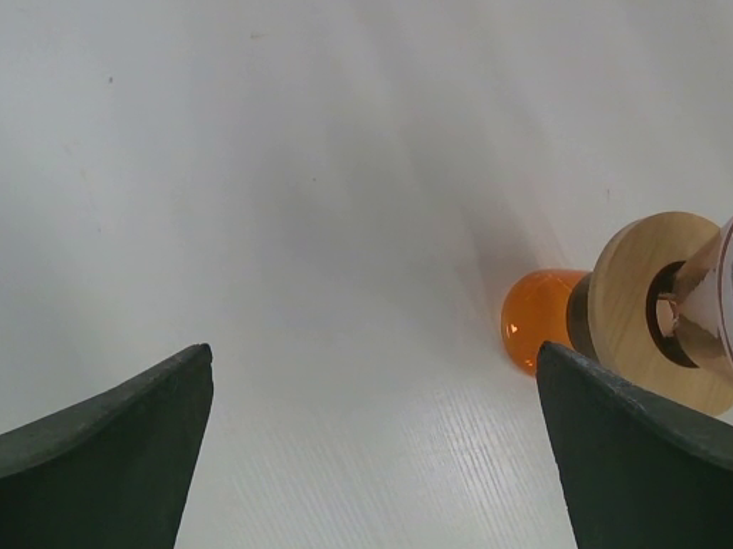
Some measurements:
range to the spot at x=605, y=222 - 472 mm
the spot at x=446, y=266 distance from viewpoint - 424 mm
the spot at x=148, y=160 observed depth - 375 mm
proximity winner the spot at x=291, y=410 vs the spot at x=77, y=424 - The spot at x=77, y=424
